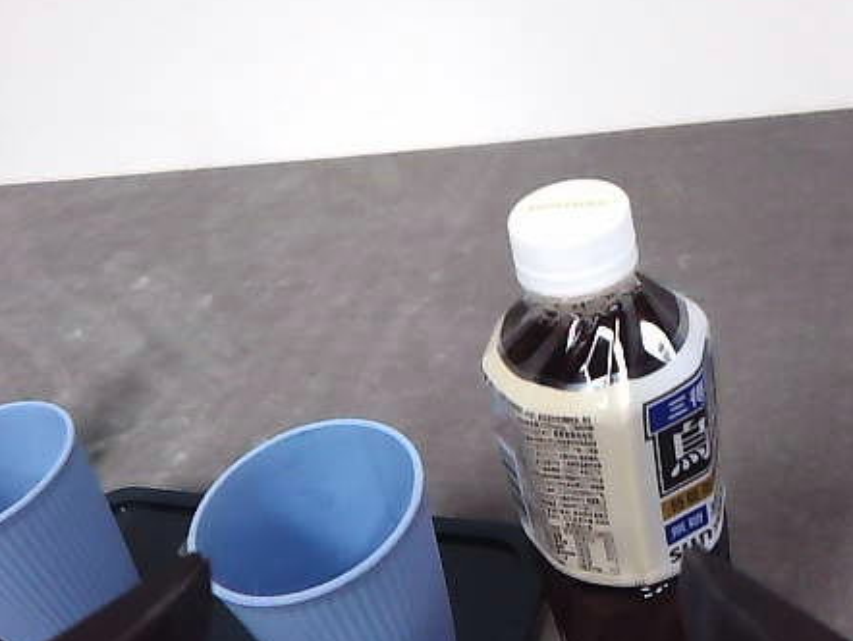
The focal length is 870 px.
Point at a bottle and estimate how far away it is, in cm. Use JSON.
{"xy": [597, 362], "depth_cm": 21.2}
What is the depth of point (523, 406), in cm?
21.9
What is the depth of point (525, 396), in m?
0.219
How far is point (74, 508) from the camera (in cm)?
34.9
